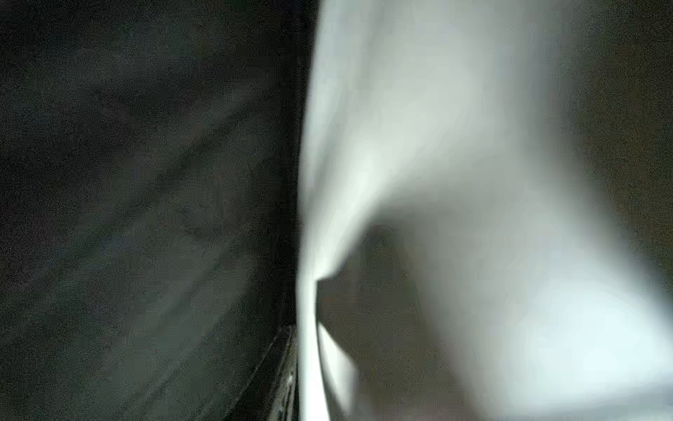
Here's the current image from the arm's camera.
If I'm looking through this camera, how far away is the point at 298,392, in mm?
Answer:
117 millimeters
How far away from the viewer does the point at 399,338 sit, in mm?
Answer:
77 millimeters
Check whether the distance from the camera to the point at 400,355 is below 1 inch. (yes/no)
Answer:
no
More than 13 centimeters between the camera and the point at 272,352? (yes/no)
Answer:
no
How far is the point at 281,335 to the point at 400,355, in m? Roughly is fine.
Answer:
0.04 meters
